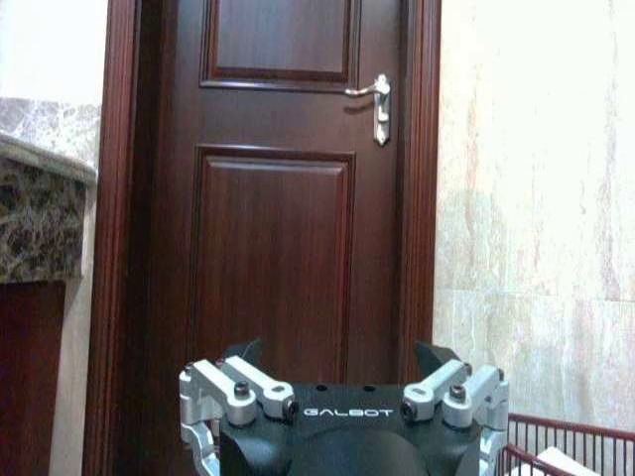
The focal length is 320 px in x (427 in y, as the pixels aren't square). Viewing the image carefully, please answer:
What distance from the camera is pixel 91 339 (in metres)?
0.761

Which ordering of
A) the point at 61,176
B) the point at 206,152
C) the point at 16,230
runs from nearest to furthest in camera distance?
the point at 16,230, the point at 61,176, the point at 206,152

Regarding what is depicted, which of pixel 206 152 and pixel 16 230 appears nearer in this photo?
pixel 16 230

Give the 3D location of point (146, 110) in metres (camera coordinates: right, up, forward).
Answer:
(-0.455, 0.258, 0.832)

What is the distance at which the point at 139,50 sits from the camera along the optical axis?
803mm

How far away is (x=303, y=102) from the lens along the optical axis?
34.60 inches

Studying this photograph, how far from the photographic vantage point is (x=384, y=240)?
86.4cm

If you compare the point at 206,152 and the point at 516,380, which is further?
the point at 206,152

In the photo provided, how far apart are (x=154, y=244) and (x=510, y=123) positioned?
93.2cm

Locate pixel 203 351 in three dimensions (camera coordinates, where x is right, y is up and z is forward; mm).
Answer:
(-317, -216, 864)

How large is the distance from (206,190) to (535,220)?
82.4 cm

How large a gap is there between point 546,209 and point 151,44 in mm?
1034

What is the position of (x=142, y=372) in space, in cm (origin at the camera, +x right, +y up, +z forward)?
(-47.7, -25.5, 85.4)

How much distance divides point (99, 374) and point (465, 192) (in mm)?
922

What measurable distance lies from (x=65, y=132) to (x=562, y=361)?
124.2 cm

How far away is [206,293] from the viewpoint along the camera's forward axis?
86.9cm

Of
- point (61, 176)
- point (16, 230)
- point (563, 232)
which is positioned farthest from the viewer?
point (563, 232)

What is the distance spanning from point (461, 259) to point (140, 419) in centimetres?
87.9

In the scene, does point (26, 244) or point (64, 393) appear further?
point (64, 393)

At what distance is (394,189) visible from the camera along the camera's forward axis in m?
0.862

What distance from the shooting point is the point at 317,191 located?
871mm

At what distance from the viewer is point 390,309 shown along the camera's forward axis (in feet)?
2.787

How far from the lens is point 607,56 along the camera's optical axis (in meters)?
0.770
